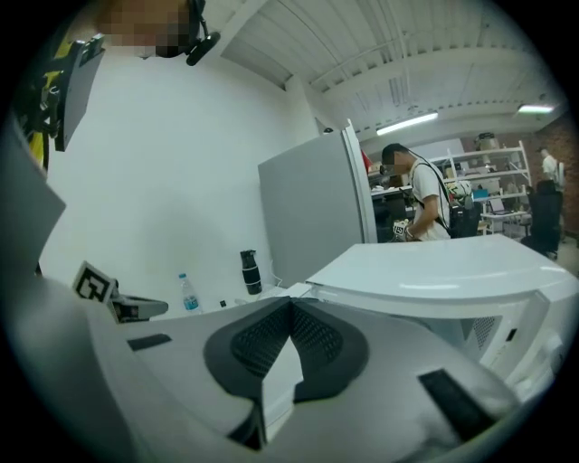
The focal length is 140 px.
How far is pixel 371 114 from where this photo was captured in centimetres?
189.9

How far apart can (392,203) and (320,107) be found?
6.449ft

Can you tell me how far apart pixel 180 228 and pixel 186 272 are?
0.682 feet

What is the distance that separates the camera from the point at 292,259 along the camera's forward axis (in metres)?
0.721

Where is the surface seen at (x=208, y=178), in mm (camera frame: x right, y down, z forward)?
(-438, -272, 646)

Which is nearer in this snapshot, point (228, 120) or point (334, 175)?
point (334, 175)

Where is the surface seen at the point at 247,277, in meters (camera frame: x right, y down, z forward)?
(-0.236, 0.263, 0.711)

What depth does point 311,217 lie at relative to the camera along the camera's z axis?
0.631 meters

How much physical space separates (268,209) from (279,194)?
0.358 feet

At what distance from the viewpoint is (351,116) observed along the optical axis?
200.5 centimetres

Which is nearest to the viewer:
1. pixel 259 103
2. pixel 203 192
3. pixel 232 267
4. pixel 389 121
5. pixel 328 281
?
pixel 328 281

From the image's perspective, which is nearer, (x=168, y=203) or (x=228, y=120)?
(x=168, y=203)

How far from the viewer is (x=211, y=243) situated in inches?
25.07

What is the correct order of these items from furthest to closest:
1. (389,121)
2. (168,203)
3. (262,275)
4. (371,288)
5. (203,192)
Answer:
(389,121)
(262,275)
(203,192)
(168,203)
(371,288)

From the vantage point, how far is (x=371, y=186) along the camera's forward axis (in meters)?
2.687

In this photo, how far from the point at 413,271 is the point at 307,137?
1.404 meters

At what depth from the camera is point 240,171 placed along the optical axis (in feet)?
2.594

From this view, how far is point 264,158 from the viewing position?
0.945 metres

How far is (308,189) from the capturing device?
2.031 ft

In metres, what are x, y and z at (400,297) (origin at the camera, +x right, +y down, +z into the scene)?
(0.137, 0.085, 0.133)

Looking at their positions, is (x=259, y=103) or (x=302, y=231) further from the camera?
(x=259, y=103)

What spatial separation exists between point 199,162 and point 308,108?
1210 millimetres

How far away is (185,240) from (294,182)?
0.591m
